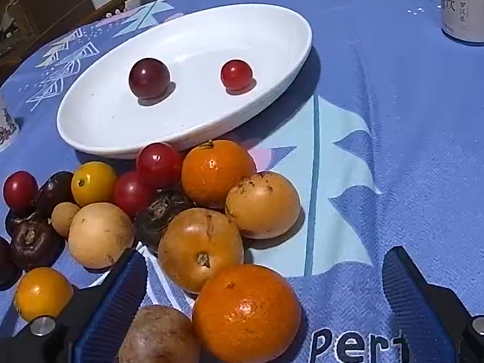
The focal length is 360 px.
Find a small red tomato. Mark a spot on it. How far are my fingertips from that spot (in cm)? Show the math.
Where the fingertips would meet: pixel (269, 256), depth ≈ 12.9 cm
Small red tomato: pixel (157, 162), depth ≈ 21.8 cm
Forward = object depth - fingertip depth = 21.8 - 12.9 = 8.9 cm
Right of the fingertips ≈ -6.8 cm
Down from the fingertips ≈ -3.3 cm
Distance = √(forward² + right² + down²) = √(8.9² + (-6.8)² + (-3.3)²) = 11.7 cm
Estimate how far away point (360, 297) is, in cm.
15.8
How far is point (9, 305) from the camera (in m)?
0.201
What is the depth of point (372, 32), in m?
0.357
